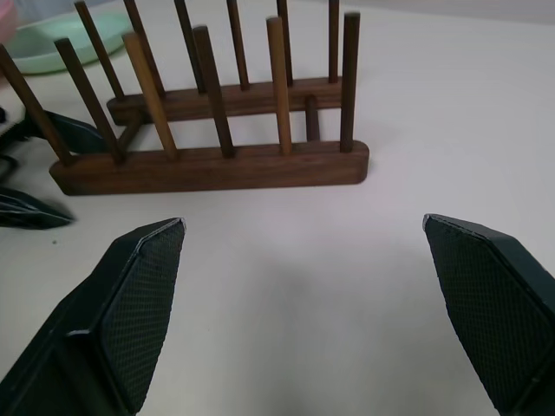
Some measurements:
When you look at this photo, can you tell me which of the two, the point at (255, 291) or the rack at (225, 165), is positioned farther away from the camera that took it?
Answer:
Farther: the rack at (225, 165)
